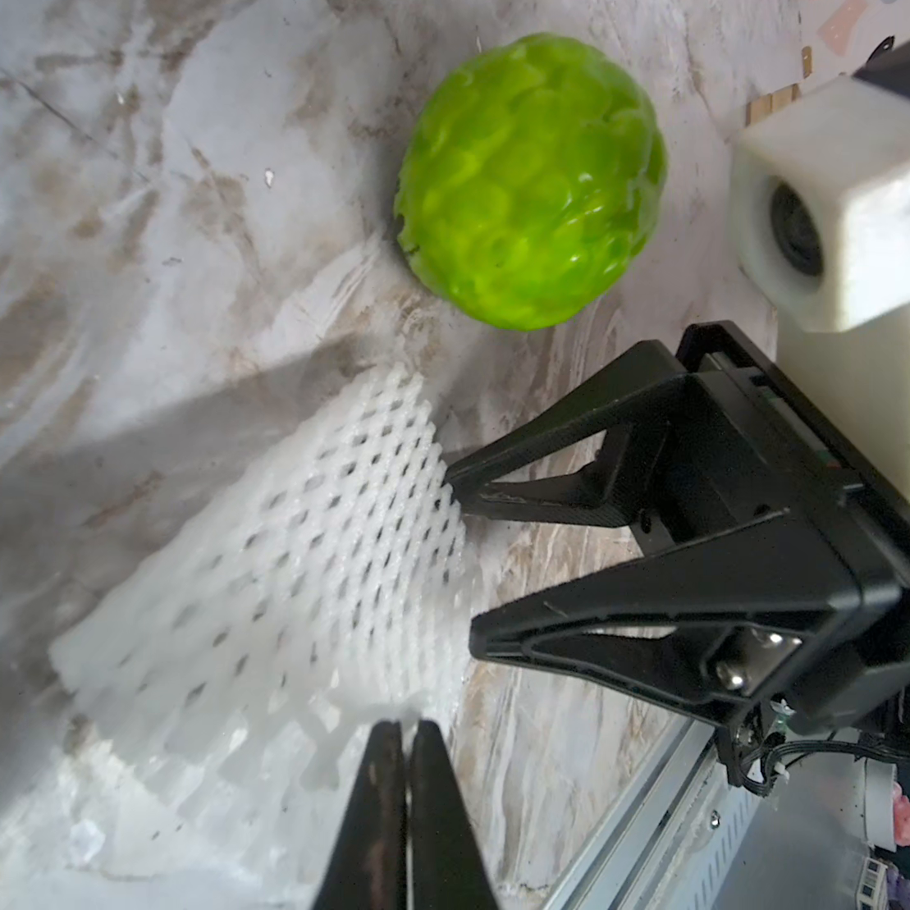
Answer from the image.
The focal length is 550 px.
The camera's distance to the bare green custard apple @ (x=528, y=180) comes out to 13.4cm.
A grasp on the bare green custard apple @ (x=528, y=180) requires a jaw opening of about 6.8cm.
